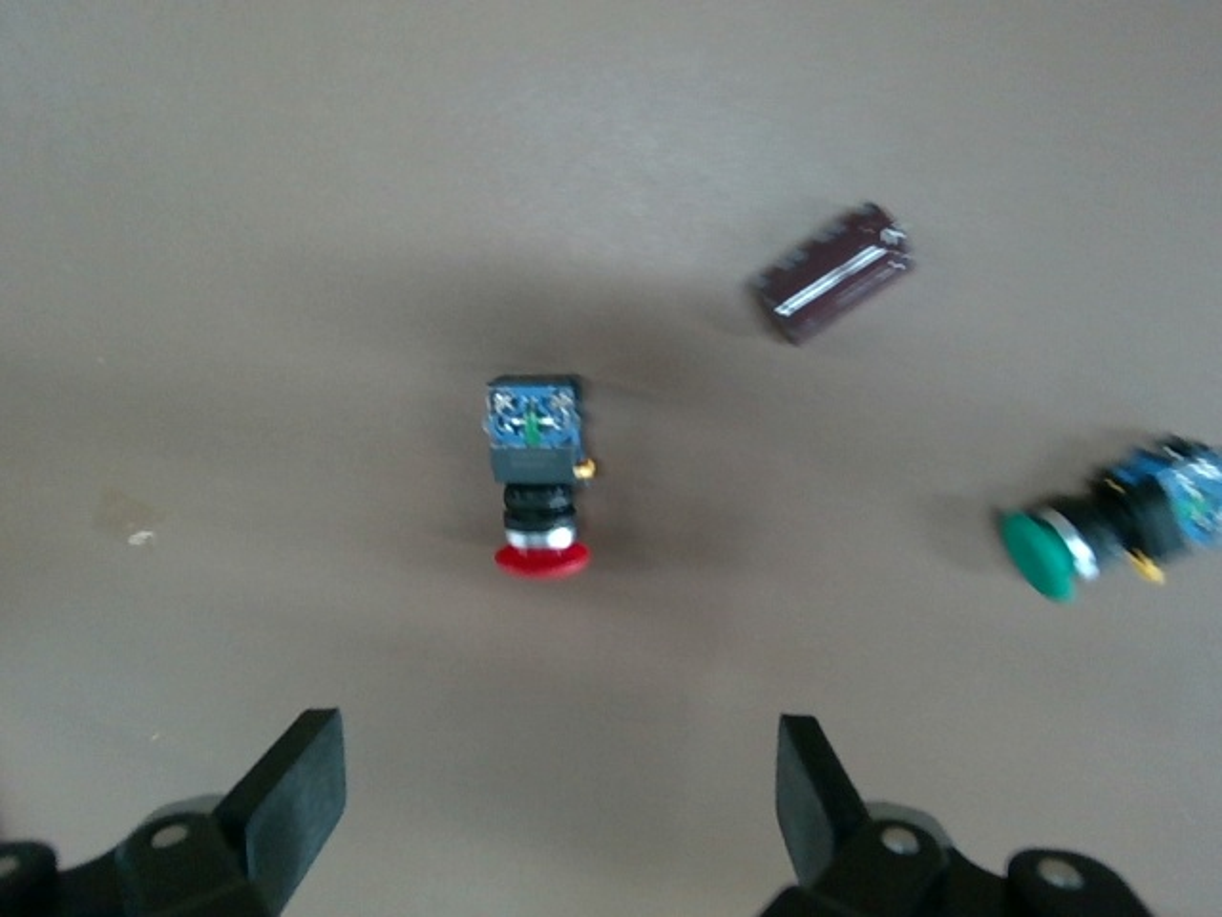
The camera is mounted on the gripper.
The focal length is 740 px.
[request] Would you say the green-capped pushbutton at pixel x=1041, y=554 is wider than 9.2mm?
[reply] Yes.
